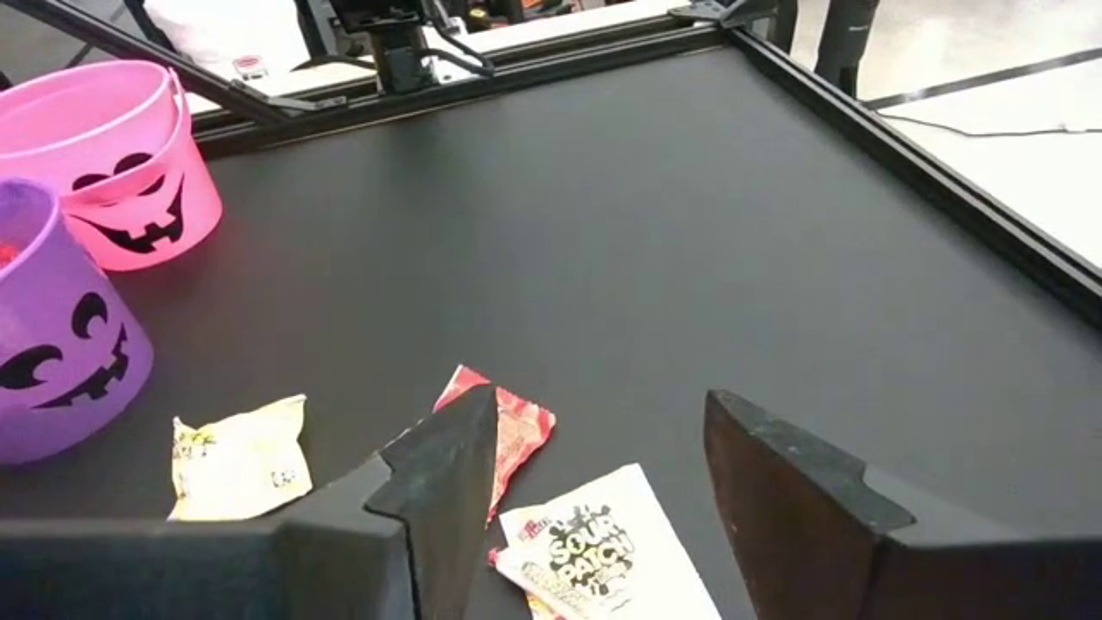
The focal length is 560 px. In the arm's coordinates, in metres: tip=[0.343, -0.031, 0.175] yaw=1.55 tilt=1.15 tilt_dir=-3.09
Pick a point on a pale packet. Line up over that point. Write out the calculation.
Pale packet: at (606, 543)
Where the gripper would land: below the picture
Offset right in the picture ~ -0.013 m
Offset up in the picture ~ 0.044 m
Picture right, in the arm's axes = (cos(yaw), sin(yaw)) = (cos(1.55), sin(1.55)) = (0.021, 1.000)
Picture up, in the arm's axes = (-sin(yaw), cos(yaw)) = (-1.000, 0.021)
Move = offset right * picture right + offset up * picture up = -0.013 * (0.021, 1.000) + 0.044 * (-1.000, 0.021) = (-0.044, -0.012) m
Target = tip + move = (0.343, -0.031) + (-0.044, -0.012) = (0.299, -0.043) m
Length of the move = sqrt((-0.044)**2 + (-0.012)**2) = 0.046 m
Lined up before the move (within 0.02 m)? 0.046 >= 0.02, so no
